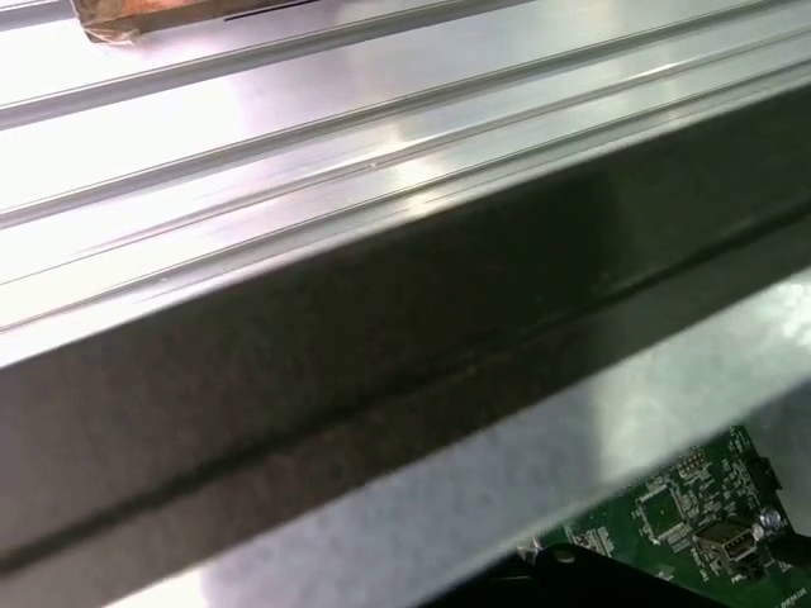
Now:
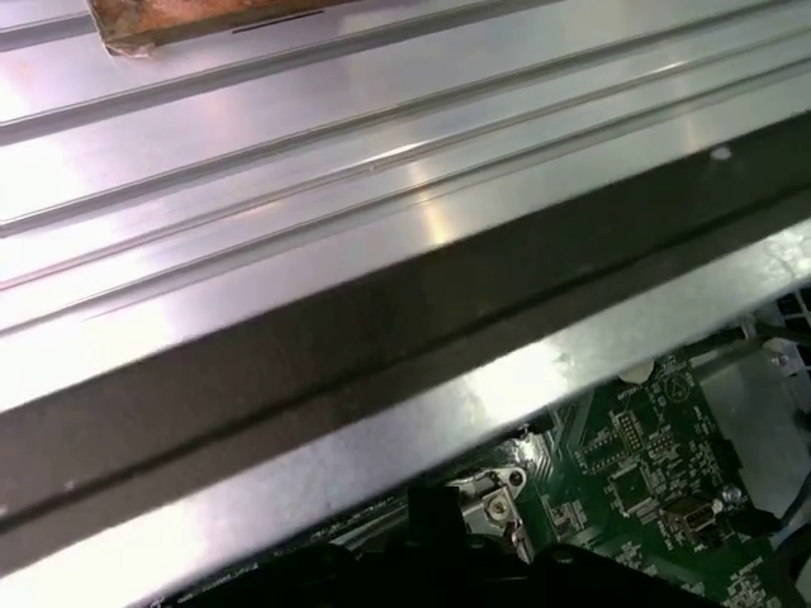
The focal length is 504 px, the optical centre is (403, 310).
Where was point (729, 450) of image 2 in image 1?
[765, 469]
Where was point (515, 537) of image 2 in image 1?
hidden
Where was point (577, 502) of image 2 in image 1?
[602, 528]
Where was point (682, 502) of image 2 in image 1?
[717, 527]
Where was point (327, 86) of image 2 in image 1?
[328, 77]
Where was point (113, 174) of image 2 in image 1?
[94, 169]
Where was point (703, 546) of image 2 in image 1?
[742, 576]
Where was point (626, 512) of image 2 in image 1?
[656, 539]
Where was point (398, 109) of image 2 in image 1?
[404, 102]
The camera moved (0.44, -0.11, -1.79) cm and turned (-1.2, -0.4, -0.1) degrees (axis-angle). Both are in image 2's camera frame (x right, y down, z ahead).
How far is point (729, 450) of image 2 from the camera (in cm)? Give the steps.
Match in image 1: (765, 469)
Lens distortion: small
Corrected for the turn = (765, 469) rotated by (1.2, 0.4, 0.1) degrees = (768, 459)
Parallax in x = 768 − 729 = 39 px
Pixels from centre = 768 − 403 = 365 px
Depth = (focal length × move right − pixels from centre × move ahead) ÷ parallax = (504 × 0.44 − 365 × (-1.79)) ÷ 39 = (221.76 − (-653.35)) ÷ 39 = 875.11 ÷ 39 = 22.4 cm
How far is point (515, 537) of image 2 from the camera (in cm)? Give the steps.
Match in image 1: hidden, so can't triangulate
Depth ≈ 19.1 cm
